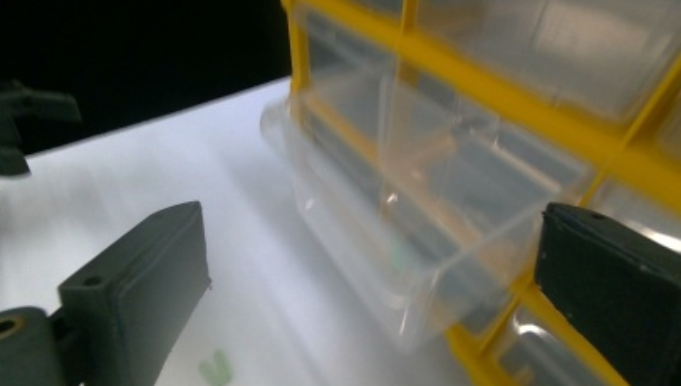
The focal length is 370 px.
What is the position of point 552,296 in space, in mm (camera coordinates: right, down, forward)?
(51, 25, 88)

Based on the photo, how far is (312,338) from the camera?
11.72 inches

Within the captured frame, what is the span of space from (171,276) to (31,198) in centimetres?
46.5

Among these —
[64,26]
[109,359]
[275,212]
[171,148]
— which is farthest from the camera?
[64,26]

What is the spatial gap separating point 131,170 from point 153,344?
442 mm

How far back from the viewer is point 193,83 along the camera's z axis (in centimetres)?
134.9

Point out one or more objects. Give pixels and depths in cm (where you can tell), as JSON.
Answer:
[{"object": "clear plastic drawer", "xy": [384, 219]}, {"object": "yellow-framed organiser", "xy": [519, 99], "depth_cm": 15.5}, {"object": "white tabletop", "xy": [150, 168], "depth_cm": 44.8}]

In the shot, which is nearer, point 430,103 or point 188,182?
point 430,103

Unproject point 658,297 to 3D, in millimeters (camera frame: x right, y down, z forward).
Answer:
(55, 18, 63)

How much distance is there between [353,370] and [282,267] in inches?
4.46

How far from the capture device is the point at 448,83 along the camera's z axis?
0.185 m

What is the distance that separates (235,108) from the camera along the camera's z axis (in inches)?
21.48

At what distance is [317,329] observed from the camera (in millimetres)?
303

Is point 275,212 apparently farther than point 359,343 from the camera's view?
Yes

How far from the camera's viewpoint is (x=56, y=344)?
0.178 ft

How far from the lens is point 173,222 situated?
81 mm

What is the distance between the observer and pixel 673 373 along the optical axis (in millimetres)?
62
